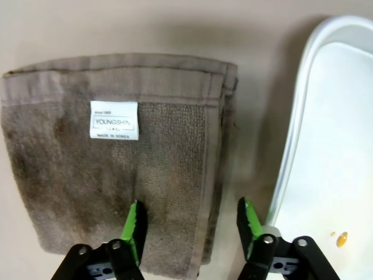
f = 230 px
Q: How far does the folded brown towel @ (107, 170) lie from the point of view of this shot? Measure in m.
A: 0.144
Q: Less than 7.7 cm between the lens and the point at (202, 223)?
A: no
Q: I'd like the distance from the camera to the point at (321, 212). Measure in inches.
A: 6.5
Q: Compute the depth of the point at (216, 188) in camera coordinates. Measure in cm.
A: 15.4
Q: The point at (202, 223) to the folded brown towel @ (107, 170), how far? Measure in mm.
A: 75
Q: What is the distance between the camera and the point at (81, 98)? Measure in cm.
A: 12.7
